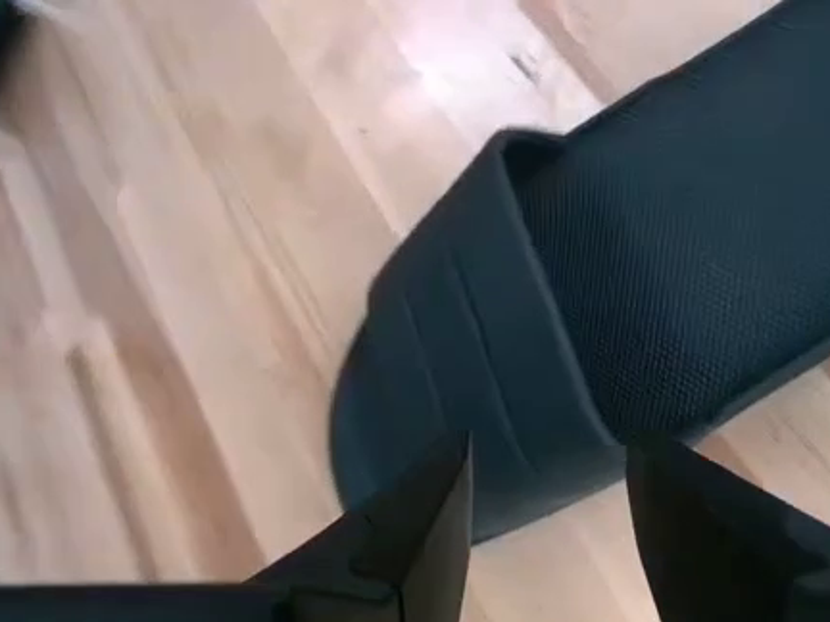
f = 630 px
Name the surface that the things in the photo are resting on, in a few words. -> A light wooden surface
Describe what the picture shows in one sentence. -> A dark slide sandal with a wide strap and a textured footbed lies on pale wood planks, with the black jaws of a gripper reaching in from the bottom edge.
In the direction the gripper is pointing, how far off is the ribbed strap at 506,365? -> about 0.038 m
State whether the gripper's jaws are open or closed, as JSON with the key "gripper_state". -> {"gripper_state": "open"}
